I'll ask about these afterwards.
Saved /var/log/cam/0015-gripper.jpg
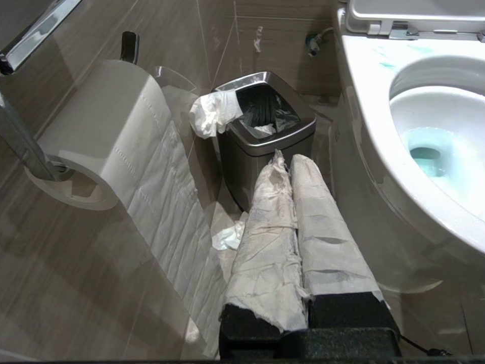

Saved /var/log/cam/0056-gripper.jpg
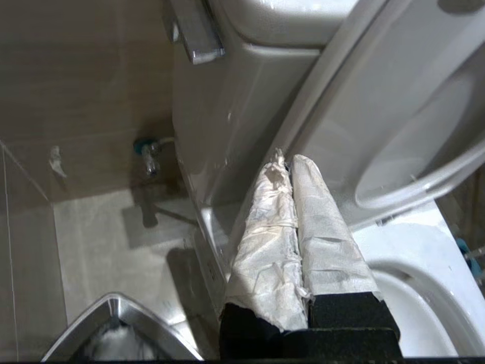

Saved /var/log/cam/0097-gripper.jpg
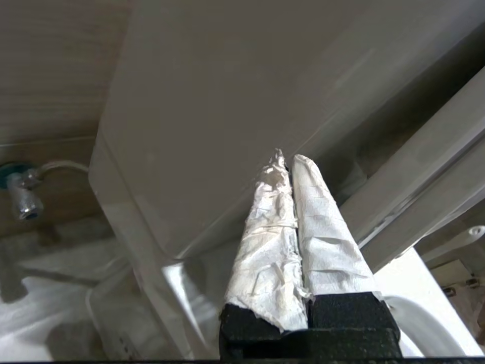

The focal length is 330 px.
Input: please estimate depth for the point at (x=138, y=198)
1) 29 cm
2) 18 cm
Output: 1
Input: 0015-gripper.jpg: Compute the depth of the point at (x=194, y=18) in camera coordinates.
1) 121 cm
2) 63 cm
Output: 2
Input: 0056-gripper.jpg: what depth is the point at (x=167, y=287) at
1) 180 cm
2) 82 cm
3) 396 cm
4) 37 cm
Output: 2
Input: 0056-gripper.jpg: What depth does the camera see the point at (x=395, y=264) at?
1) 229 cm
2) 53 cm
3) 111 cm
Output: 2
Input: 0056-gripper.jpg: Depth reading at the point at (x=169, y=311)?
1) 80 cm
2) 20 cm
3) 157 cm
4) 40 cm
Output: 1
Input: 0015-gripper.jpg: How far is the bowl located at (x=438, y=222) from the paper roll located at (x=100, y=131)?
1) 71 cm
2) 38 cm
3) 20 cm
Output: 2
